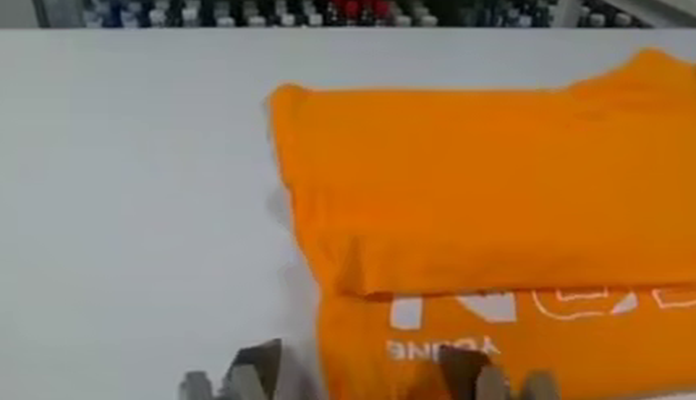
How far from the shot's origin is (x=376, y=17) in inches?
51.85

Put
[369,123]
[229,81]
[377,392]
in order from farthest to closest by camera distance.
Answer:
[229,81] > [369,123] > [377,392]

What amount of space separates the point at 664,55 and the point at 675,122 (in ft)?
0.493

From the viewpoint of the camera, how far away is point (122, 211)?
1.038ft

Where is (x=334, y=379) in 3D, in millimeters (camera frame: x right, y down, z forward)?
(-6, 78, 227)

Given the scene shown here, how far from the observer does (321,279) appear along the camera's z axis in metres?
0.275

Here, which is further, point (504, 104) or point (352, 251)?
point (504, 104)

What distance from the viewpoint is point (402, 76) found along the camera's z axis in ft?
1.655

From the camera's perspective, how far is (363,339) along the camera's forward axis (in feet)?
0.801

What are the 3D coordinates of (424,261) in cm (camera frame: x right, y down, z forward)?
(4.2, 3.4, 29.1)

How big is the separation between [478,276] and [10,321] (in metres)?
0.234

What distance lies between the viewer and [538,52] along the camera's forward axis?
58.0cm

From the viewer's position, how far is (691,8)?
845 millimetres

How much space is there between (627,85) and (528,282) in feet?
1.059

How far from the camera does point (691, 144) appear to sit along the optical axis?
16.88 inches

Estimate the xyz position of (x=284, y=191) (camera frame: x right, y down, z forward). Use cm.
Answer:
(-4.1, -0.5, 34.4)

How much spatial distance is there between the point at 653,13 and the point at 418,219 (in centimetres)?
86.7

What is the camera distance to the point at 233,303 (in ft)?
0.864

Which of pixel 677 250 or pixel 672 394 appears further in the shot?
pixel 677 250

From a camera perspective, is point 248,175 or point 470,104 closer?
point 248,175

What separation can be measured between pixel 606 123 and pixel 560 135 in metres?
0.049

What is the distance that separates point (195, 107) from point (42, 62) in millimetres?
168

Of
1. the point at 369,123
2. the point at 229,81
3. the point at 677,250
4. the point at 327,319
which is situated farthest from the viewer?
the point at 229,81
